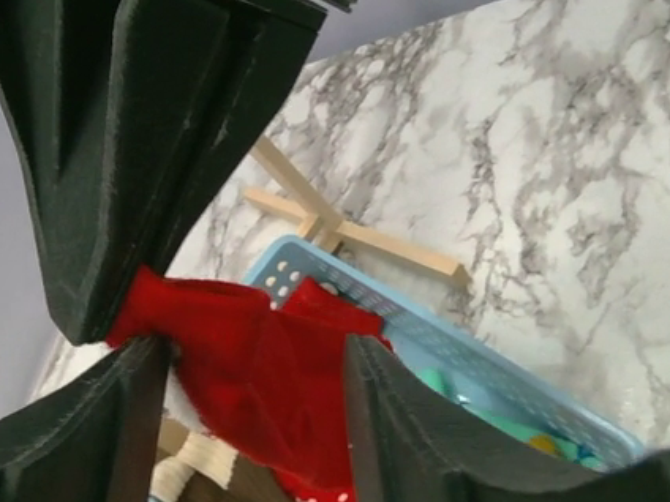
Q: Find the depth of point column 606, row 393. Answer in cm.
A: 37.4 centimetres.
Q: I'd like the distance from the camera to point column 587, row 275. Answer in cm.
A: 42.1 centimetres.
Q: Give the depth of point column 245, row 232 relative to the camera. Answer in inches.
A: 25.1 inches.
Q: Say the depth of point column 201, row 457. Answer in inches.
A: 16.7 inches.
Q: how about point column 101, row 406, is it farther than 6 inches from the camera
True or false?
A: False.
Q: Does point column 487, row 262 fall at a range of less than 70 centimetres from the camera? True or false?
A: True.
